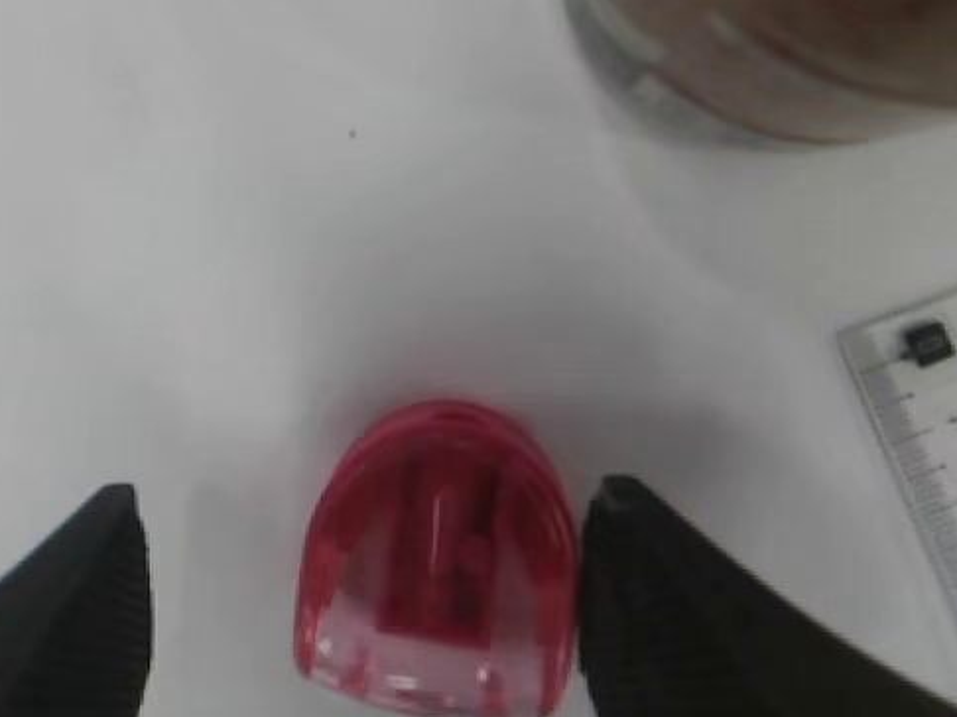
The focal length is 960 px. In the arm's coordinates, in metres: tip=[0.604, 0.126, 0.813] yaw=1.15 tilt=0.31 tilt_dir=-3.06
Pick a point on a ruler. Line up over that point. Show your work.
Ruler: pixel (922, 361)
Going straight down, the gripper lands at: (364, 496)
Gap right in the image ≈ 0.074 m
Gap up in the image ≈ 0.017 m
Image right, in the arm's axes = (cos(yaw), sin(yaw)) = (cos(1.15), sin(1.15)) = (0.408, 0.913)
Image up, in the arm's axes = (-sin(yaw), cos(yaw)) = (-0.913, 0.408)
Move = gap right × image right + gap up × image up = 0.074 × (0.408, 0.913) + 0.017 × (-0.913, 0.408) = (0.015, 0.074) m
Target = tip + move = (0.604, 0.126) + (0.015, 0.074) = (0.619, 0.200) m
Length of the move = √(0.015² + 0.074²) = 0.076 m
Lined up before the move (within 0.02 m)? 0.076 ≥ 0.02, so no
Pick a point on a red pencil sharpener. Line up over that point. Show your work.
Red pencil sharpener: pixel (440, 558)
Going straight down, the gripper lands at: (364, 496)
Gap right in the image ≈ 0.010 m
Gap up in the image ≈ -0.008 m
Image right, in the arm's axes = (cos(yaw), sin(yaw)) = (cos(1.15), sin(1.15)) = (0.408, 0.913)
Image up, in the arm's axes = (-sin(yaw), cos(yaw)) = (-0.913, 0.408)
Move = gap right × image right + gap up × image up = 0.010 × (0.408, 0.913) + (-0.008) × (-0.913, 0.408) = (0.011, 0.006) m
Target = tip + move = (0.604, 0.126) + (0.011, 0.006) = (0.615, 0.132) m
Length of the move = √(0.011² + 0.006²) = 0.013 m
Lined up before the move (within 0.02 m)? 0.013 < 0.02, so yes
